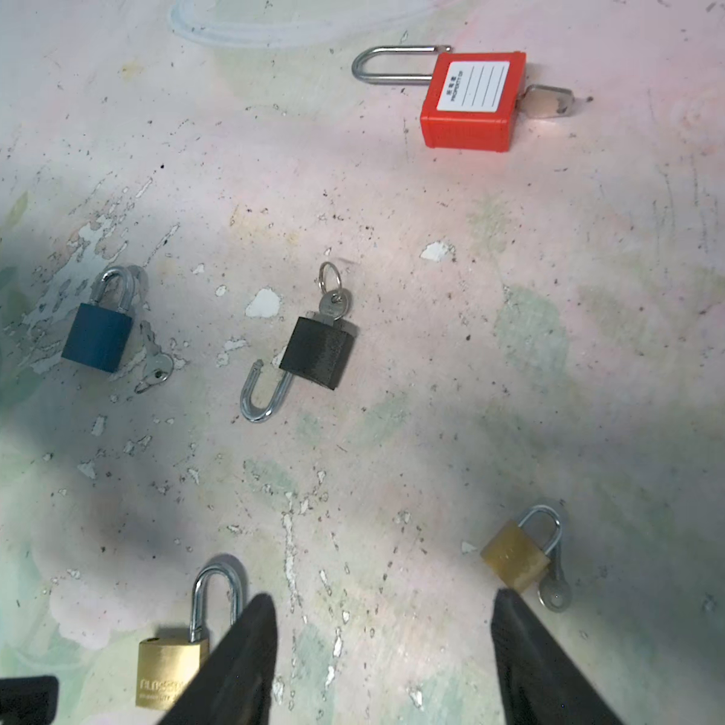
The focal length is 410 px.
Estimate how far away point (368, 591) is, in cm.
19.0
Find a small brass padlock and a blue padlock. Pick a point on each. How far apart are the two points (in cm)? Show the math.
Small brass padlock: at (512, 552), depth ~ 16.8 cm
Blue padlock: at (101, 328), depth ~ 25.0 cm
Offset across the image ~ 24.4 cm
Depth offset = 25.0 - 16.8 = 8.2 cm
Straight-line distance = sqrt(offset across the image**2 + depth offset**2) = sqrt(24.4**2 + 8.2**2) = 25.7 cm
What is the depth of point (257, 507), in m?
0.213
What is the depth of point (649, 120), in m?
0.198
